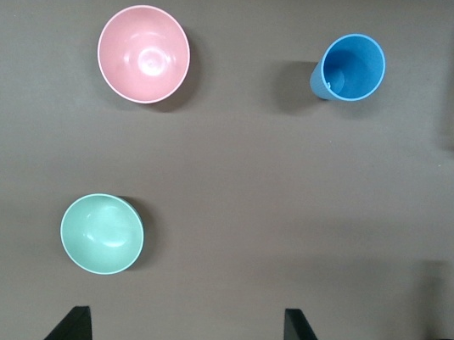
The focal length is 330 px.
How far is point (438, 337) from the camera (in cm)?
59.7
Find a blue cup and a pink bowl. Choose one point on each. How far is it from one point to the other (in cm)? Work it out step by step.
Blue cup: at (349, 72), depth: about 50.1 cm
Pink bowl: at (143, 48), depth: about 51.2 cm
Gap across the image: about 32.0 cm
Depth gap = 51.2 - 50.1 = 1.1 cm
Total distance = sqrt(gap across the image^2 + depth gap^2) = sqrt(32.0^2 + 1.1^2) = 32.0 cm
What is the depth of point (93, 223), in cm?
56.8
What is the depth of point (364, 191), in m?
0.554
